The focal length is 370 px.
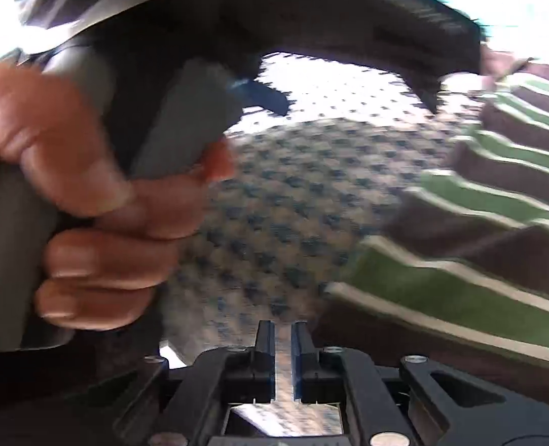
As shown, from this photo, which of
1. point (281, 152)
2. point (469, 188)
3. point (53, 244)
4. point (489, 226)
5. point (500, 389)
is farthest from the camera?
point (281, 152)

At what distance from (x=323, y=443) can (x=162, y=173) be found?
0.08 meters

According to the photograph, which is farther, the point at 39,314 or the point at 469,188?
the point at 469,188

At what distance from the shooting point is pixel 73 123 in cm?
7.4

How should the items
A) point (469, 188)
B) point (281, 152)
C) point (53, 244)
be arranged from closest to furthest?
point (53, 244) < point (469, 188) < point (281, 152)

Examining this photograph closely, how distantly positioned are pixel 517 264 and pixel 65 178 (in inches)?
7.61

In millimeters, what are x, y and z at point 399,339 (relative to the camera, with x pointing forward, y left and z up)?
(160, -57, -53)

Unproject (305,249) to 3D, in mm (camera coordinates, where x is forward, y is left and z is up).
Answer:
(220, -18, -15)

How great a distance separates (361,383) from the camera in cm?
7.4

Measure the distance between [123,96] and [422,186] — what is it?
200 mm

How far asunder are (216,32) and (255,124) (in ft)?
0.88

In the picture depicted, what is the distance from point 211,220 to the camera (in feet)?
0.87

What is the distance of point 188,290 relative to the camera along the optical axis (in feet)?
0.83

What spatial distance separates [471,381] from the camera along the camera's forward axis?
70 mm

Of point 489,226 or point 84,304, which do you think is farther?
point 489,226

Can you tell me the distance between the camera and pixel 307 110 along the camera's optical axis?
37.1 centimetres

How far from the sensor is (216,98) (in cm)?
11.4

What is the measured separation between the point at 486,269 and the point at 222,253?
16.0 cm

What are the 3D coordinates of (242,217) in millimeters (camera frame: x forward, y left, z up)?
(257, 22, 4)

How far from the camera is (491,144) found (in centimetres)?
25.3

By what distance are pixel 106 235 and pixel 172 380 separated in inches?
1.61

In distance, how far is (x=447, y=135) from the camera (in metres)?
0.29
